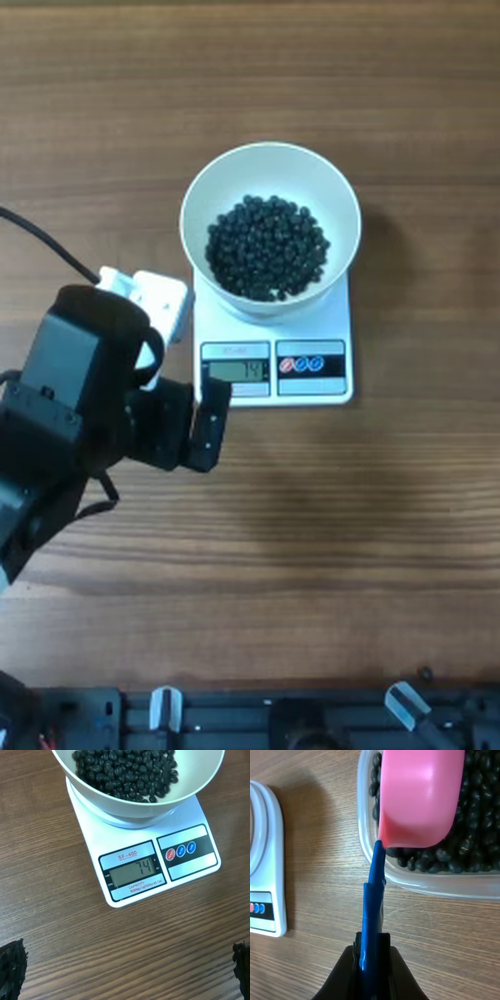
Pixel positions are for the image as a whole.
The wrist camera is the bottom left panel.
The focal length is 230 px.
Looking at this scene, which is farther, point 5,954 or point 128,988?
point 128,988

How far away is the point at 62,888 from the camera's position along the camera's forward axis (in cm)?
26.7

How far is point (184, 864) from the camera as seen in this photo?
0.27 meters

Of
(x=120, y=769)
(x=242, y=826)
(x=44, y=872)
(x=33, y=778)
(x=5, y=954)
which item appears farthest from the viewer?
(x=242, y=826)

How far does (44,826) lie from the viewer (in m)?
0.28

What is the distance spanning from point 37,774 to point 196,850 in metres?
0.22

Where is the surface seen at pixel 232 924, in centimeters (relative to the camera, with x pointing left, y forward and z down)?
(-13.7, 28.1, 6.4)

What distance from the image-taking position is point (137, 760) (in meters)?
0.25

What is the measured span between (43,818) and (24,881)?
0.260 feet

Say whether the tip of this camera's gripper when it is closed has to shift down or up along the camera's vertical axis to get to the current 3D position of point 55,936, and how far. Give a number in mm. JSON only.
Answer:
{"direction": "down", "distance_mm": 35}

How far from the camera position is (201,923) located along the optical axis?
277mm

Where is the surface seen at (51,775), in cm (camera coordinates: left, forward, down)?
(9.4, 29.3, -12.8)

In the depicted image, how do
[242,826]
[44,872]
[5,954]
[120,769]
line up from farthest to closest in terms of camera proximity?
[242,826], [44,872], [120,769], [5,954]

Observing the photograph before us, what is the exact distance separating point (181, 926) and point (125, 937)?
7.0 cm

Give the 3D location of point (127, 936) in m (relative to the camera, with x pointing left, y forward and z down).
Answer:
(-0.003, 0.264, 0.072)

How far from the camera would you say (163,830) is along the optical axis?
270 millimetres

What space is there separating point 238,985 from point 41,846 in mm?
292

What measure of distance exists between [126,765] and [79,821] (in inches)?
3.24

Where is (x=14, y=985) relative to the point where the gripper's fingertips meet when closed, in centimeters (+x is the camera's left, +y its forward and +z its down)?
(4.7, -0.7, 0.9)

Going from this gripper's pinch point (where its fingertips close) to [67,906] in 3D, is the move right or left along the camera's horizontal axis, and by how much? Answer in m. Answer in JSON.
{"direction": "left", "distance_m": 0.070}

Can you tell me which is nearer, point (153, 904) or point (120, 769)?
point (120, 769)

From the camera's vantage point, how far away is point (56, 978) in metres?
0.25

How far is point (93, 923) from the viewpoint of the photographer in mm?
263

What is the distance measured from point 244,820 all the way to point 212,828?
2.02 inches

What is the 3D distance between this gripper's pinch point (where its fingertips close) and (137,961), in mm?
178

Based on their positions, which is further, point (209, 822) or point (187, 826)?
point (209, 822)

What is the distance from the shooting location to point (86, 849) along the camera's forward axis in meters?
0.28
